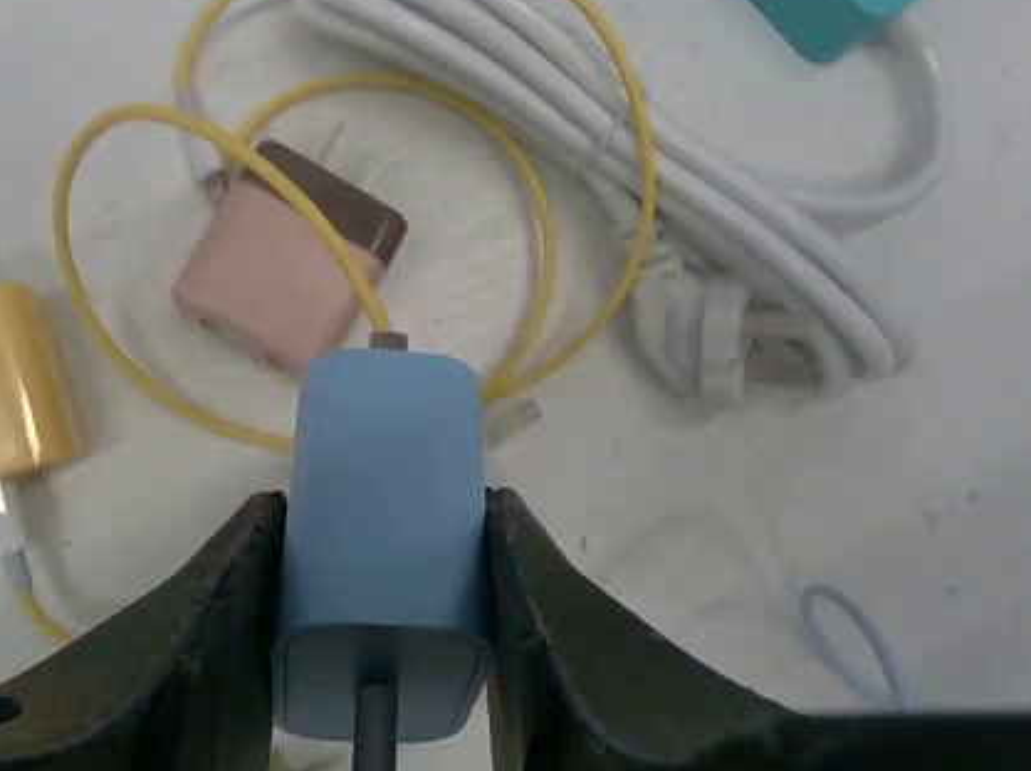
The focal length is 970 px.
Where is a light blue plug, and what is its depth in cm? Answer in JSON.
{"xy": [386, 562], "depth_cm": 12.1}
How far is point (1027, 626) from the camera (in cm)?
26.9
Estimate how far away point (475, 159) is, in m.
0.26
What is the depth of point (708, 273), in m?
0.24
